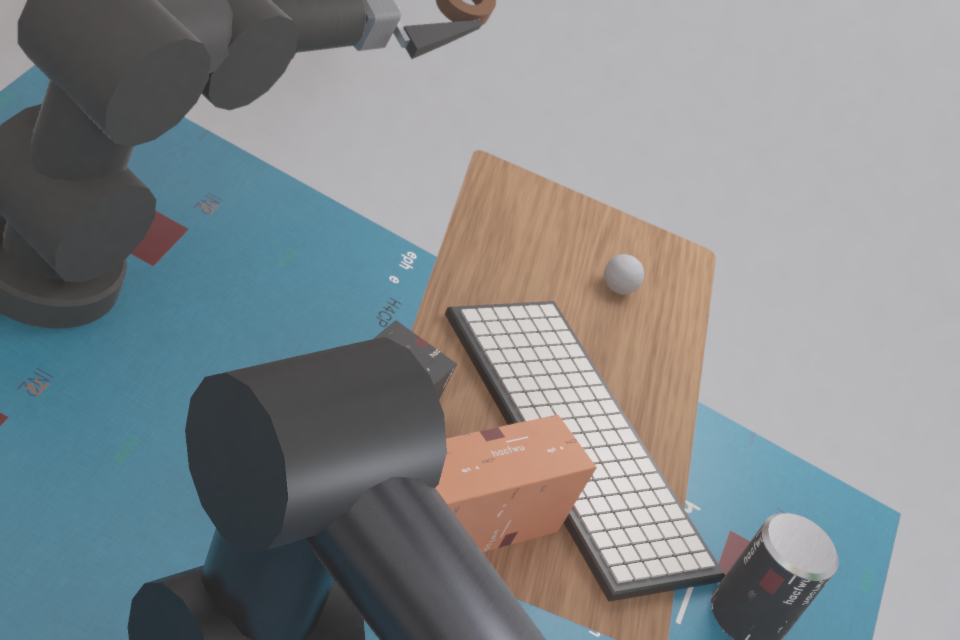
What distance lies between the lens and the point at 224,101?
161.5 cm

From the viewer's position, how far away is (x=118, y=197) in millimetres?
1461

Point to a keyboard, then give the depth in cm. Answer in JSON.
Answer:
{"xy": [627, 482], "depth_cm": 163.2}

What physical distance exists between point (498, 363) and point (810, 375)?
1451mm

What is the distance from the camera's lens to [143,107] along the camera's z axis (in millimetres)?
1398

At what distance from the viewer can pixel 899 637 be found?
103.36 inches

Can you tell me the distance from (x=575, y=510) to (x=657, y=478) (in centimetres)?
10.9

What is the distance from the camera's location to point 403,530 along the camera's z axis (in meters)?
1.046

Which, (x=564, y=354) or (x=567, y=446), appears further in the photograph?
(x=564, y=354)

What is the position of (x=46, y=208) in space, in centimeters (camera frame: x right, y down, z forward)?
(-36.0, -9.3, 144.7)

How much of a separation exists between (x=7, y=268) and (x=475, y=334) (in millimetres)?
455

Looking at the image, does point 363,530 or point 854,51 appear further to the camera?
point 854,51

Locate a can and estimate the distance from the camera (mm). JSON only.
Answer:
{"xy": [774, 579], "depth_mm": 1501}

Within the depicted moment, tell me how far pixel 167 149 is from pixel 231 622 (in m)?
0.765

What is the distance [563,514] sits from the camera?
1.553m

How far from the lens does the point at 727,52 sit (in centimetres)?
378.1

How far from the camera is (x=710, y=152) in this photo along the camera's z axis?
344.9 cm

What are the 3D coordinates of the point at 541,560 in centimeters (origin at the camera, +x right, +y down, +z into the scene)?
(5.4, 21.3, 154.1)
